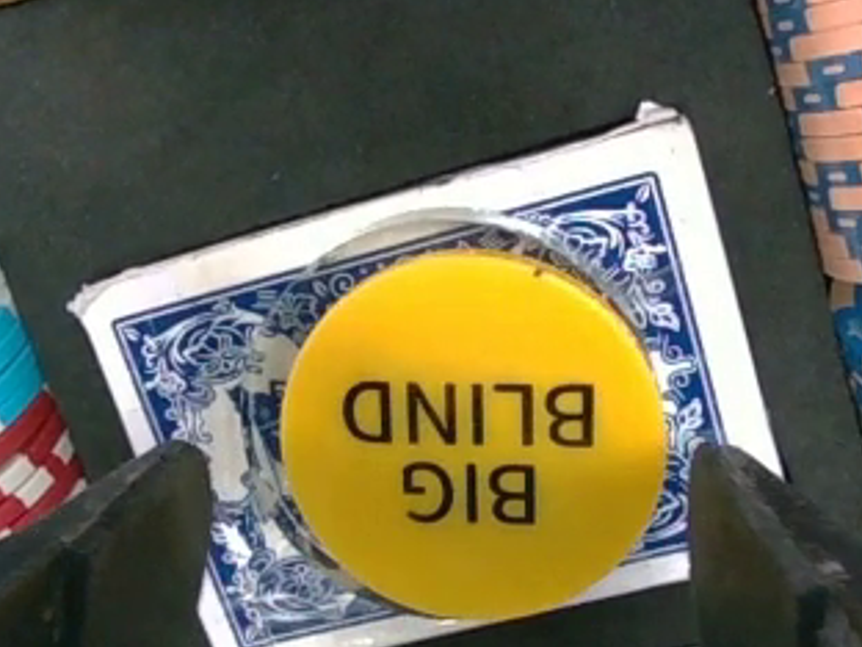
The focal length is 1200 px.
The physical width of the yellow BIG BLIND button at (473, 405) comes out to 0.05 metres.
